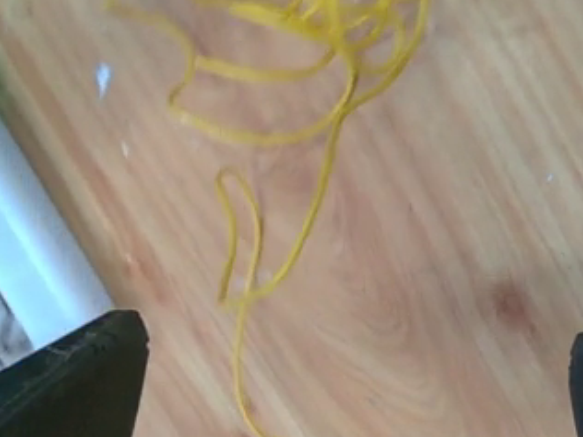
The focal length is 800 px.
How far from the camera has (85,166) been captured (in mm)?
335

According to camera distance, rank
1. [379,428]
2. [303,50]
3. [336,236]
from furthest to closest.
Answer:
[379,428] → [336,236] → [303,50]

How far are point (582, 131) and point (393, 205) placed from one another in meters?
0.07

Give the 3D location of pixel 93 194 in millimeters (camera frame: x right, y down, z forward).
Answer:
(-82, -10, 340)

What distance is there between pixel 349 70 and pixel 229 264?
0.10 m

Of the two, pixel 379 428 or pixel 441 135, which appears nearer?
pixel 441 135

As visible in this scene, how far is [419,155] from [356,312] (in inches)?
2.64

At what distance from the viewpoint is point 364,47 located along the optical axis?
0.23 meters

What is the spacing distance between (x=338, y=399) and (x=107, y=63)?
5.93 inches

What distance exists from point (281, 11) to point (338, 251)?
7.9 cm

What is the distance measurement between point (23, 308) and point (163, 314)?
0.06 m

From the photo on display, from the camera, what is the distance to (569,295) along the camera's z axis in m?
0.22

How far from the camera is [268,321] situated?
304 mm

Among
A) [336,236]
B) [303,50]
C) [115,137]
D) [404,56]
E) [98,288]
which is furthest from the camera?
[98,288]

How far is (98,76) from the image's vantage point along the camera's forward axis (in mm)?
307

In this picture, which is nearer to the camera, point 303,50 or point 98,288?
point 303,50

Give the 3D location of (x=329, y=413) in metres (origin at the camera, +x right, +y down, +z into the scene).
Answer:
(0.015, 0.075, 0.304)

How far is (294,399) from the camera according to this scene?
1.029 feet

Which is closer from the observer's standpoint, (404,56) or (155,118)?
(404,56)

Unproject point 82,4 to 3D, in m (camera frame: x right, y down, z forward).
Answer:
(-0.075, -0.077, 0.296)

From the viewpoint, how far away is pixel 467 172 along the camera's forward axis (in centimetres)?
22.3

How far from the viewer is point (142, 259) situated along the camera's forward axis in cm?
33.7

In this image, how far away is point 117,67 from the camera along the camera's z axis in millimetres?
299
